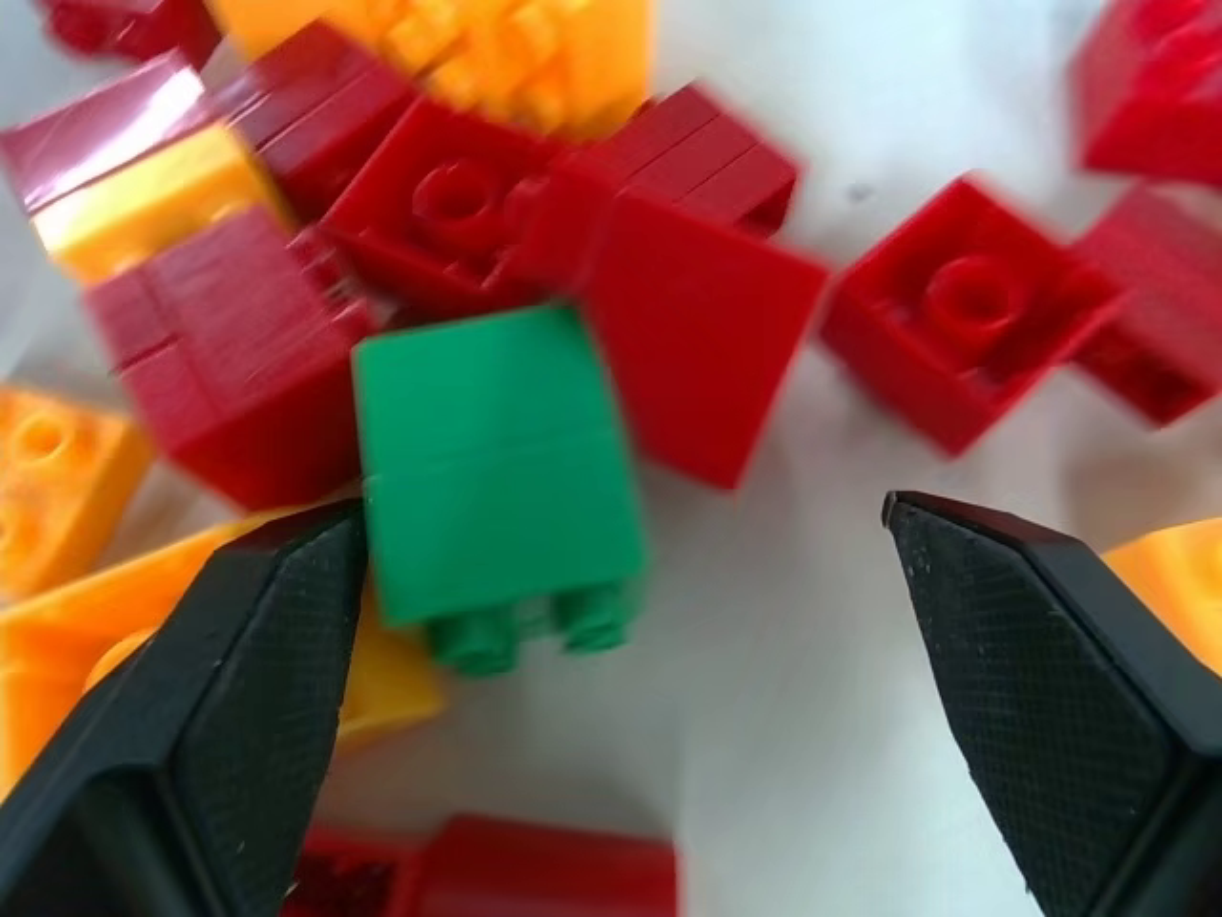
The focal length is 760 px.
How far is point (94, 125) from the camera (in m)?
0.114
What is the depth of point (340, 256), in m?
0.115
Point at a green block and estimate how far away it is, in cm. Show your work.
Position in the image: (503, 505)
Opposite edges: (466, 322), (518, 603)
Size in the image = √((518 − 466)² + (603 − 322)²) = 286 px
Real size ≈ 3.6 cm
Distance = focal length × real size / size in the image = 760 × 3.6 / 286 = 9.6 cm
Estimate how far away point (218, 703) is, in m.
0.060
